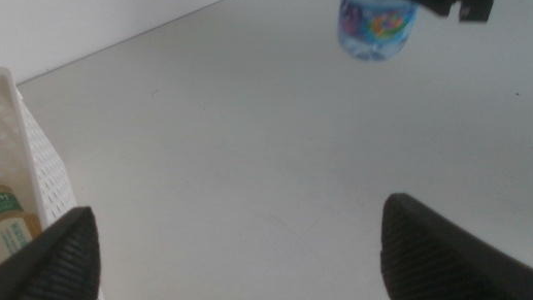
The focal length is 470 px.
gap between jaw tips and the held bottle @ (376, 11)? Report lengths in millimeters. Just the number.
295

How far forward until the jaws are level with the dustbin @ (13, 151)? Report lengths in millimeters. Just the number.
352

Report the depth value at the green-white label @ (2, 228). Report lengths in millimeters. Just the number.
411

How much left-right adjustment before the fingers are lined up with the green-white label @ (2, 228)? Report lengths in millimeters. Just the number. Count right as positive.
-202

The dustbin @ (13, 151) sits on which side of the fingers, left or right?
left

